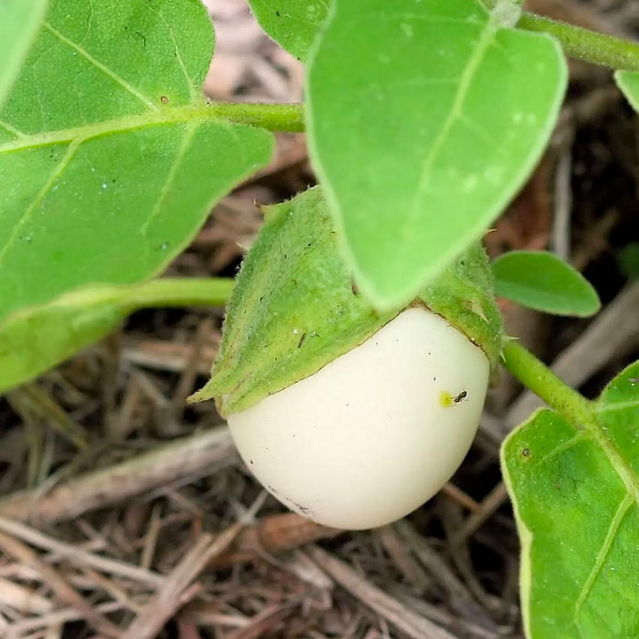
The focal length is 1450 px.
- the green calyx at pixel (323, 306) depth: 23.8 cm
- the egg-shaped white fruit depth: 24.0 cm
- the spot at (321, 261) depth: 24.0 cm
- the spot at (424, 306) depth: 24.0 cm
- the spot at (406, 528) depth: 31.9 cm
- the spot at (486, 207) depth: 18.6 cm
- Distance (the egg-shaped white fruit at pixel (370, 425), the green calyx at pixel (323, 306)): 2.1 cm
- distance from the spot at (486, 207) to the spot at (321, 261): 5.9 cm
